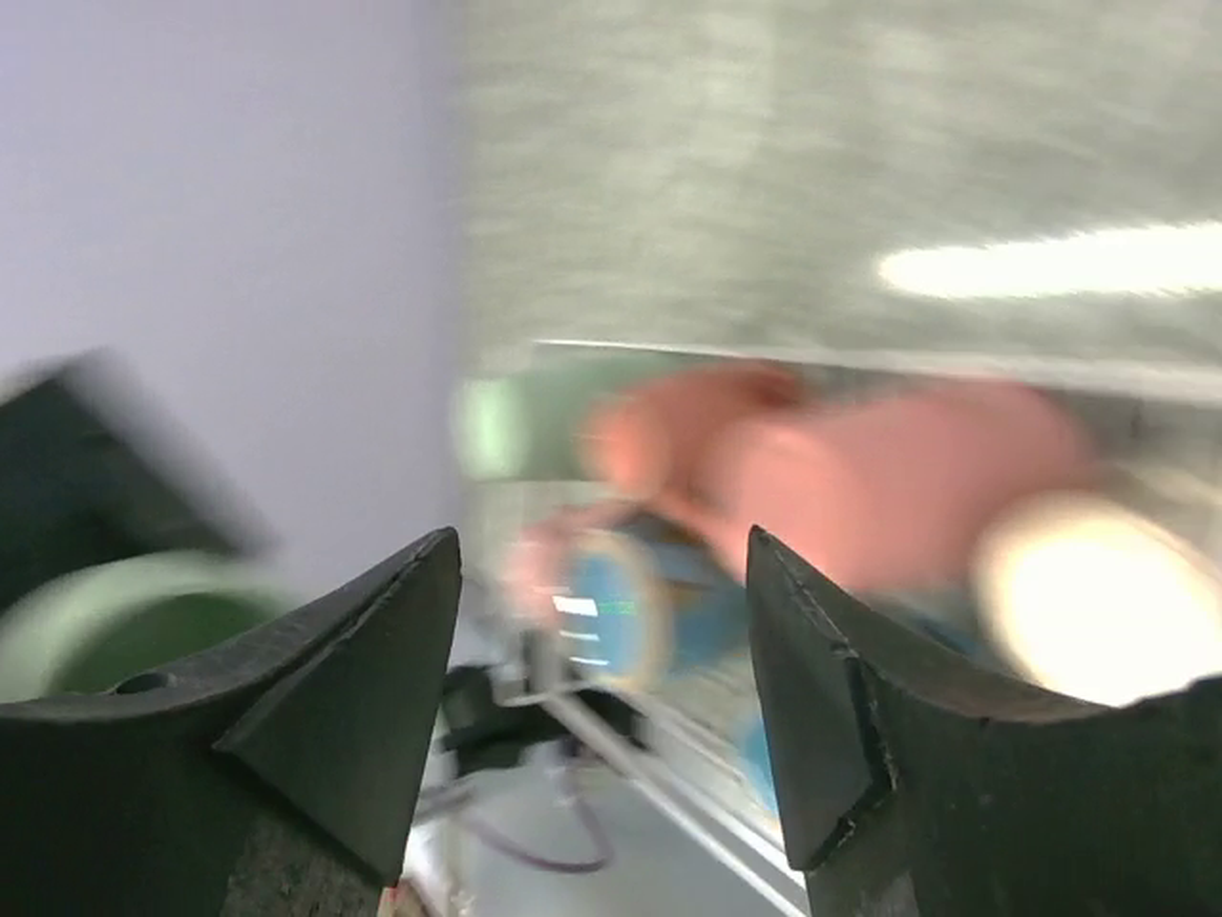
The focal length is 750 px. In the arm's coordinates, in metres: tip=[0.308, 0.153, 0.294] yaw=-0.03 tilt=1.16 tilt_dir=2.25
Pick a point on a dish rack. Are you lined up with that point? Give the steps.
Dish rack: at (1142, 409)
Where the gripper would land if lowered straight down: (1194, 461)
Gap right in the image ≈ -0.020 m
Gap up in the image ≈ 0.020 m
Image right, in the arm's axes = (cos(yaw), sin(yaw)) = (cos(-0.03), sin(-0.03)) = (1.000, -0.030)
Image up, in the arm's axes = (-sin(yaw), cos(yaw)) = (0.030, 1.000)
Move = gap right × image right + gap up × image up = -0.020 × (1.000, -0.030) + 0.020 × (0.030, 1.000) = (-0.019, 0.021) m
Goal = tip + move = (0.308, 0.153) + (-0.019, 0.021) = (0.289, 0.174) m
Distance to move = √((-0.019)² + 0.021²) = 0.028 m
Lined up (within 0.02 m)? 0.028 ≥ 0.02, so no
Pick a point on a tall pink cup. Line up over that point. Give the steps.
Tall pink cup: at (884, 488)
Where the gripper would land if lowered straight down: (1194, 461)
Gap right in the image ≈ -0.023 m
Gap up in the image ≈ -0.001 m
Image right, in the arm's axes = (cos(yaw), sin(yaw)) = (cos(-0.03), sin(-0.03)) = (1.000, -0.030)
Image up, in the arm's axes = (-sin(yaw), cos(yaw)) = (0.030, 1.000)
Move = gap right × image right + gap up × image up = -0.023 × (1.000, -0.030) + (-0.001) × (0.030, 1.000) = (-0.023, 0.000) m
Goal = tip + move = (0.308, 0.153) + (-0.023, 0.000) = (0.285, 0.153) m
Distance to move = √((-0.023)² + 0.000²) = 0.023 m
Already lined up (within 0.02 m)? 0.023 ≥ 0.02, so no
